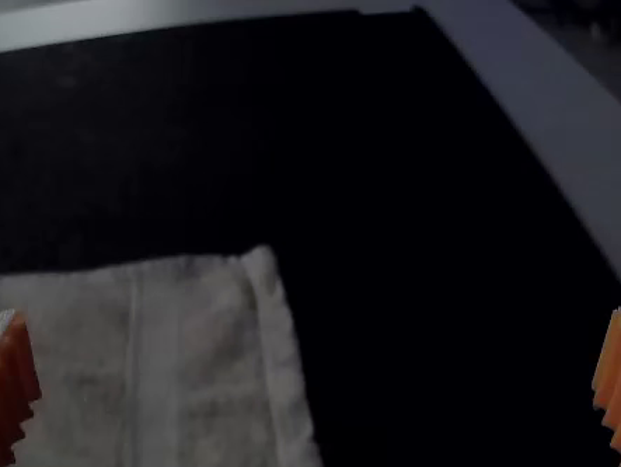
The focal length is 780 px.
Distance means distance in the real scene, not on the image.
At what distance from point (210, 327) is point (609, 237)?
25.6cm

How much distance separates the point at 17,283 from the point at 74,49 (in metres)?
0.48

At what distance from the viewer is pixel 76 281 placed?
0.46m

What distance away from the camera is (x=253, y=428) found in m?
0.35

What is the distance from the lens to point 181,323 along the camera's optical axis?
419 mm

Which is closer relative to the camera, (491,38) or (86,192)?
(86,192)

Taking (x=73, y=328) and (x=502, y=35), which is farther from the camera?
(x=502, y=35)

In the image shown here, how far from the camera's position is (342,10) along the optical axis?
2.969 ft

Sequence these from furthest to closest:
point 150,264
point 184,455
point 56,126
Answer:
point 56,126
point 150,264
point 184,455

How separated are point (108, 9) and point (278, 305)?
734 mm

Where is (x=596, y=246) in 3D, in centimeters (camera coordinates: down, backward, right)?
(0.9, -45.8, 18.0)

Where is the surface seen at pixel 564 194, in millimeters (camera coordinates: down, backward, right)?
(-27, -517, 178)

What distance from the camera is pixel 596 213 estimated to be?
1.612ft

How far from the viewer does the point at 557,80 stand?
69.4 cm

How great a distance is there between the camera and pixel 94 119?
67.3 centimetres

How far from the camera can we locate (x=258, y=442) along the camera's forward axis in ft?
1.13

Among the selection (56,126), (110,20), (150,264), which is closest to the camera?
(150,264)

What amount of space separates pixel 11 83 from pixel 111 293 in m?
0.45

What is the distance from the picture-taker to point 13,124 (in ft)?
2.24

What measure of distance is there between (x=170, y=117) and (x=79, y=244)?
0.665 feet

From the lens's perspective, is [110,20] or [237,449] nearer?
[237,449]

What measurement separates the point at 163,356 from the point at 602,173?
344 mm

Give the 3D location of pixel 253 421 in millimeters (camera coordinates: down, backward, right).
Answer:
(89, -357, -27)
